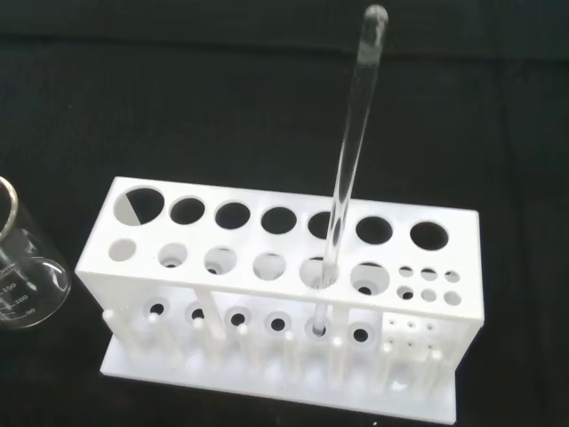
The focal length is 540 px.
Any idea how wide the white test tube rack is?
The span of the white test tube rack from edge to edge is 131mm.
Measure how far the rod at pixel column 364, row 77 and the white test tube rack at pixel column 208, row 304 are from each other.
Straight-line distance, the rod at pixel column 364, row 77 to the white test tube rack at pixel column 208, row 304: 181mm.
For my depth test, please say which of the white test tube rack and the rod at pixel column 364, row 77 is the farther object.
Comparing the white test tube rack with the rod at pixel column 364, row 77, the object at greater depth is the white test tube rack.
